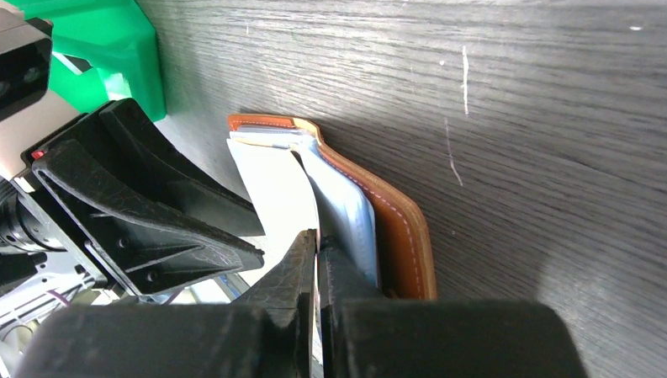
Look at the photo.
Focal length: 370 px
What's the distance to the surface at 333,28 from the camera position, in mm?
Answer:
117 millimeters.
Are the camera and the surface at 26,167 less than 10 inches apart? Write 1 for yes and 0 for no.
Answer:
1
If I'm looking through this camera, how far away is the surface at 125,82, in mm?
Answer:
249 millimeters.
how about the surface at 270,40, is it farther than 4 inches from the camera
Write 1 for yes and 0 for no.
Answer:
1
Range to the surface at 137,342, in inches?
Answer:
1.2 inches.
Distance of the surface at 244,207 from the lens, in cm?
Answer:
23.1 centimeters.
